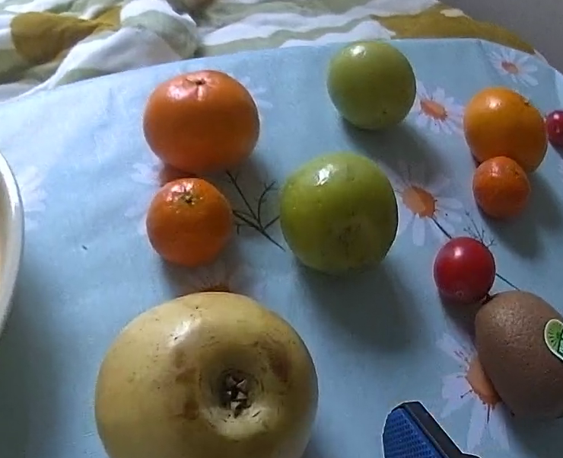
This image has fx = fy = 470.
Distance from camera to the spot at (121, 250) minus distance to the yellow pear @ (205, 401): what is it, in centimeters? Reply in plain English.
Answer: Just about 9.0 cm.
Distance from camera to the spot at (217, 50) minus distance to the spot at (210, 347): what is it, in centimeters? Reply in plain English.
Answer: Just about 53.4 cm.
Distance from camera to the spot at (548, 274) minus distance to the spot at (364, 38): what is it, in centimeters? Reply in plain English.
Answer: Just about -37.9 cm.
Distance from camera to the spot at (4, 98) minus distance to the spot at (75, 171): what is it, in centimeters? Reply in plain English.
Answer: Just about 29.6 cm.
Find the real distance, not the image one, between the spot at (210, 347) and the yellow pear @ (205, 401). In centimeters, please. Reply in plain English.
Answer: Around 1.5 cm.
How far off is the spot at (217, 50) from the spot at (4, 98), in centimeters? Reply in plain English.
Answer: approx 30.9 cm
